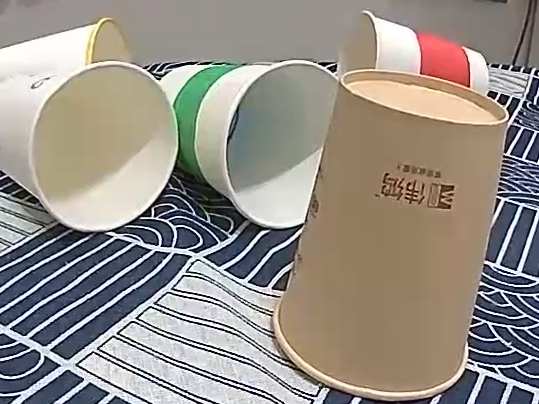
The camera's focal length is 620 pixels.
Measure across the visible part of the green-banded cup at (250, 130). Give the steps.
Physical size ≈ 6.9 cm
Opposite edges: (247, 64), (255, 224)
Size in pixels = √((255 − 247)² + (224 − 64)²) = 160 px
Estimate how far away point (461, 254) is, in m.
0.165
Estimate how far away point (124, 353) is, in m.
0.203
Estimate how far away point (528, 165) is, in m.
0.347
